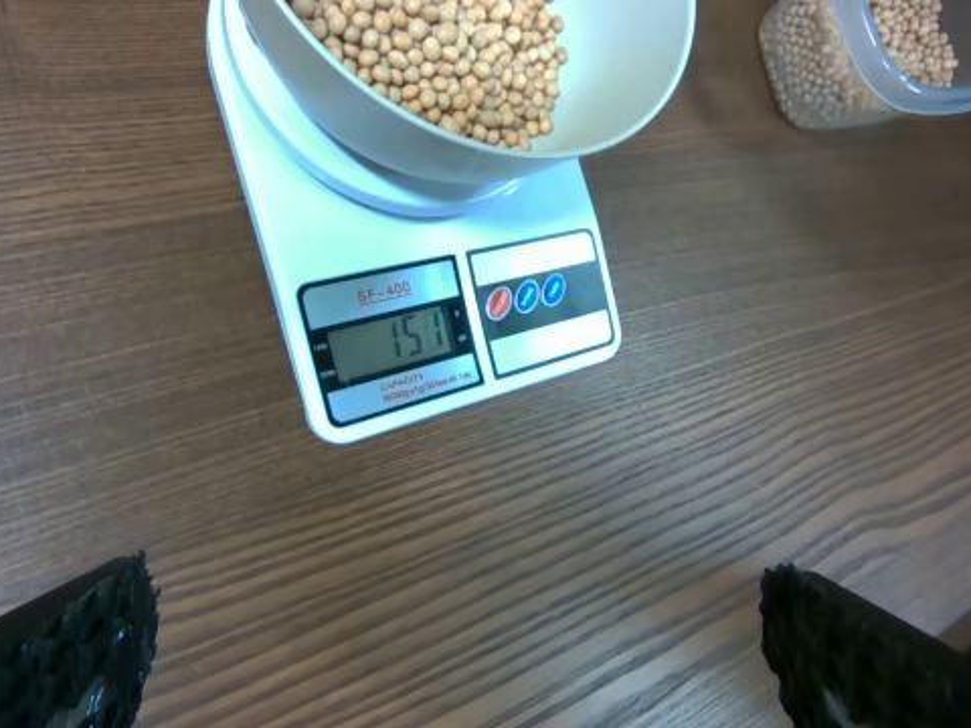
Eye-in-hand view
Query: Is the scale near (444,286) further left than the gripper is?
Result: Yes.
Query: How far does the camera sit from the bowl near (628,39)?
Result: 0.258 m.
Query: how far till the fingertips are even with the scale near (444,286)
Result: 0.186 m.
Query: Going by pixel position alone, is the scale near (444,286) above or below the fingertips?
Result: Above.
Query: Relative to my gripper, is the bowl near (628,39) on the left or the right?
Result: Right.
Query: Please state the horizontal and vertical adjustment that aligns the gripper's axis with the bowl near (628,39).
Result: 0.060 m right, 0.074 m up.
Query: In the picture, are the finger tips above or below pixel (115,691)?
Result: Above.
